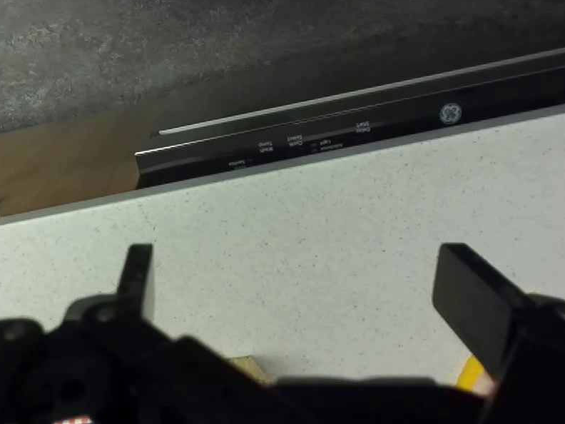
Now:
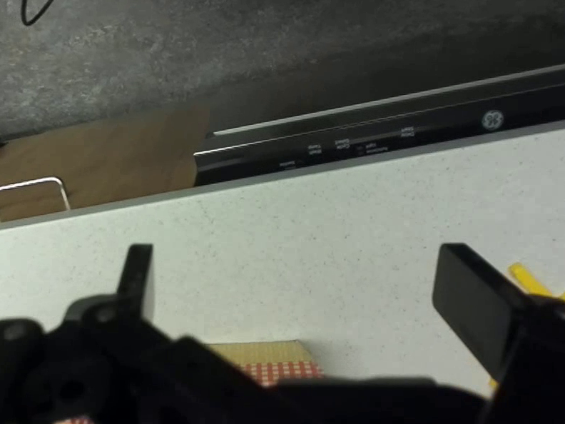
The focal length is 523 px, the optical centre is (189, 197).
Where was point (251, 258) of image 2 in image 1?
[198, 267]
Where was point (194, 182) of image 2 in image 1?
[136, 184]
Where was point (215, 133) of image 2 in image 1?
[161, 132]
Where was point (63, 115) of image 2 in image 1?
[6, 119]
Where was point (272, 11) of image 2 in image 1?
[223, 10]
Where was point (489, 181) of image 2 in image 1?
[449, 178]
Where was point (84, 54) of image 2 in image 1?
[28, 55]
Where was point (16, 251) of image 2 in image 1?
out of view
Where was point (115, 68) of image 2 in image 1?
[62, 69]
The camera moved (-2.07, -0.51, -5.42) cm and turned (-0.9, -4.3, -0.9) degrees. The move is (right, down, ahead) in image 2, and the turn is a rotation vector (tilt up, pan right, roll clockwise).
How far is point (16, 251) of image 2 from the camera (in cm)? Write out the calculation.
In image 1: out of view, so can't triangulate
Estimated depth ≈ 59.8 cm
